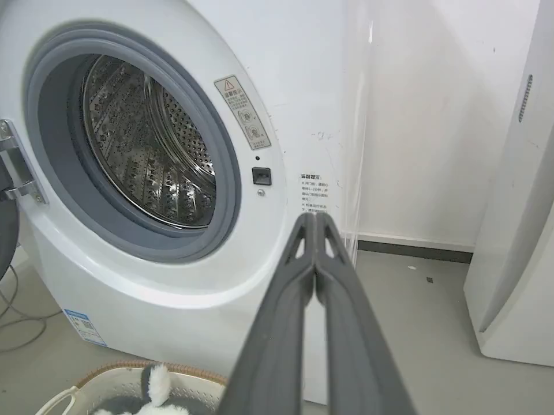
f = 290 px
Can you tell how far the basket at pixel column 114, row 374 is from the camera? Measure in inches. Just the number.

20.4

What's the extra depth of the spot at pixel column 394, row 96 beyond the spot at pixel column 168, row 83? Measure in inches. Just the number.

14.5

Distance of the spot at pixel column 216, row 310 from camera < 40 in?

Yes.

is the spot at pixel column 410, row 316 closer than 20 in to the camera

No.

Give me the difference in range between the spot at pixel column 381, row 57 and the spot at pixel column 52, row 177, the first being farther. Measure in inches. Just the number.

7.1

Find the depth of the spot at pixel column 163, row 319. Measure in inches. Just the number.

21.2

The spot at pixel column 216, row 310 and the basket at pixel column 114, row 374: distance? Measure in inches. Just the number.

8.9

